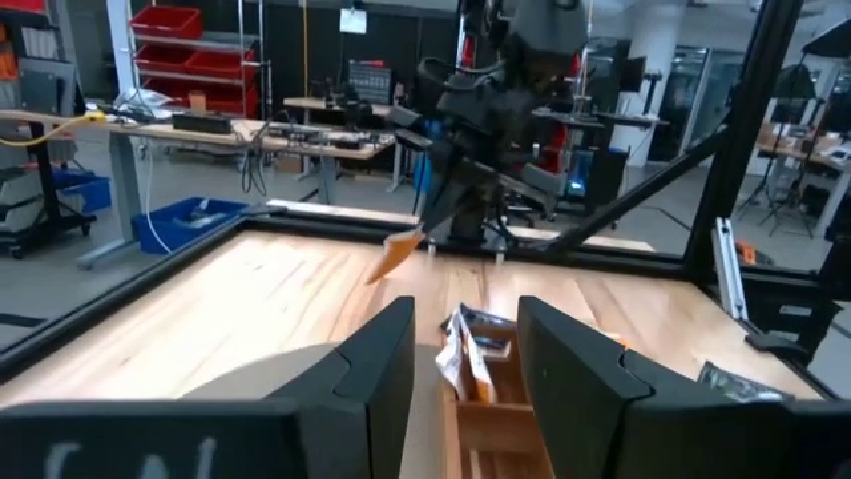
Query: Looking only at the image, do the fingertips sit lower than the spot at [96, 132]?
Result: Yes.
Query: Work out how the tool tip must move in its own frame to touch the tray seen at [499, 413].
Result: Using the gripper's own axes, the move from the fingertips to the tray seen at [499, 413] is 1.5 inches right, 6.1 inches down and 5.5 inches forward.
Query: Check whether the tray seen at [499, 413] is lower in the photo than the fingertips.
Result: Yes.
